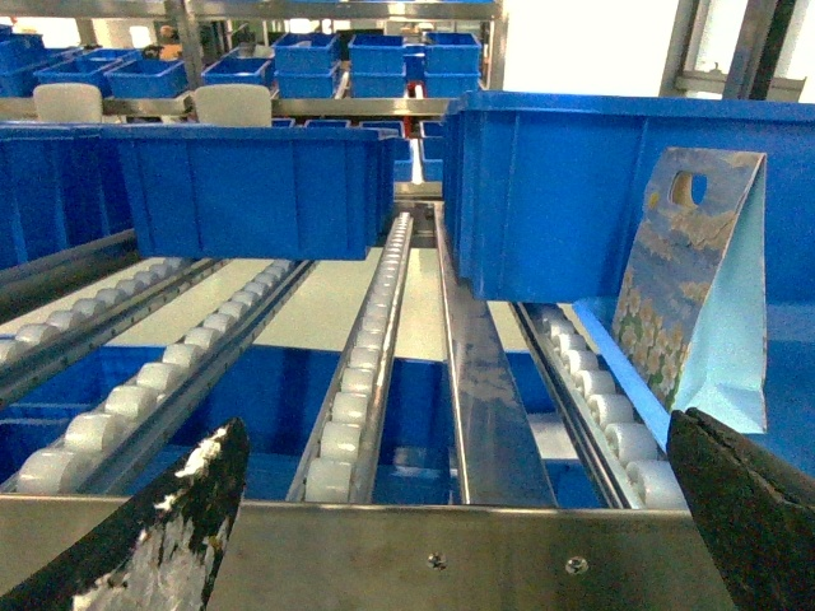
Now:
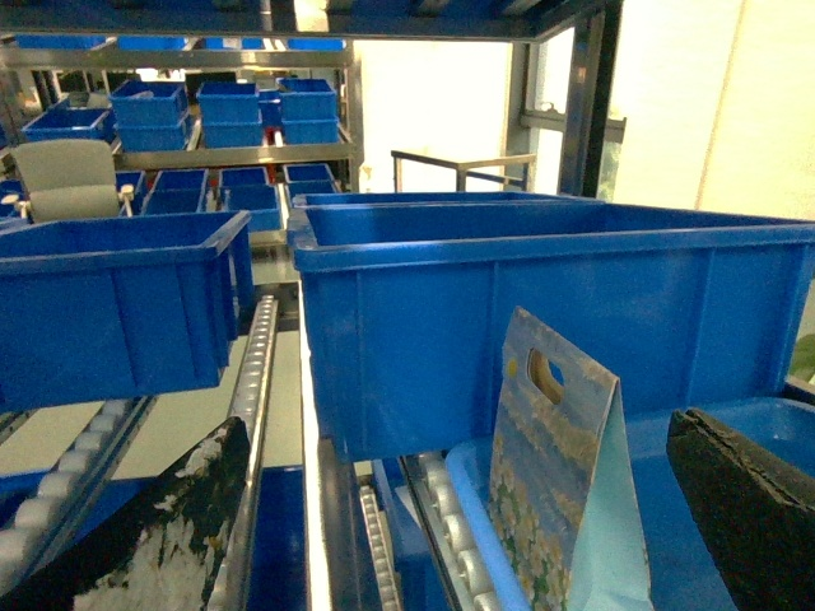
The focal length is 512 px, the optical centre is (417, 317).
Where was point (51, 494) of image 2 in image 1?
[240, 303]
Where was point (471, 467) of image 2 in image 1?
[597, 313]
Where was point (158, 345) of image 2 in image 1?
[320, 216]
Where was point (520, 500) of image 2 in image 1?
[644, 317]
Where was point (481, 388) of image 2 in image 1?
[614, 248]
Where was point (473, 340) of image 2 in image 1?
[613, 197]
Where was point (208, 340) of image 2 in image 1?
[361, 214]
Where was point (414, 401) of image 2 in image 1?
[550, 250]
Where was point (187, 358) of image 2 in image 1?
[342, 231]
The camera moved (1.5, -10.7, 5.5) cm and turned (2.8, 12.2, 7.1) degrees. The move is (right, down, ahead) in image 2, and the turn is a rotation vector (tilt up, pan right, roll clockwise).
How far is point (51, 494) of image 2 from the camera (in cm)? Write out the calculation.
Match in image 1: (240, 303)
Lens distortion: small
With the camera's turn undone = (240, 303) rotated by (-2.8, -12.2, -7.1) degrees = (107, 359)
Shift in y = 359 − 494 = -135 px
Pixels from centre = 359 − 317 = 42 px
Depth = (focal length × move down − pixels from centre × move ahead) ÷ shift = (512 × (-10.7) − 42 × 5.5) ÷ (-135) = (-5478.4 − 231) ÷ (-135) = -5709.4 ÷ (-135) = 42.3 cm
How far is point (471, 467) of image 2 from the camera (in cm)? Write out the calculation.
Match in image 1: (597, 313)
Lens distortion: small
With the camera's turn undone = (597, 313) rotated by (-2.8, -12.2, -7.1) degrees = (481, 323)
Shift in y = 323 − 467 = -144 px
Pixels from centre = 323 − 317 = 6 px
Depth = (focal length × move down − pixels from centre × move ahead) ÷ shift = (512 × (-10.7) − 6 × 5.5) ÷ (-144) = (-5478.4 − 33) ÷ (-144) = -5511.4 ÷ (-144) = 38.3 cm
